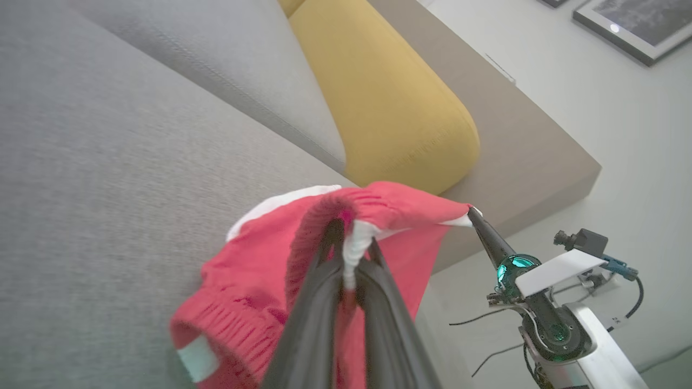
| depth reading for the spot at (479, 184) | 34 in |
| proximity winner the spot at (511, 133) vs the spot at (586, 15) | the spot at (511, 133) |
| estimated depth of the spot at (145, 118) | 8 in |
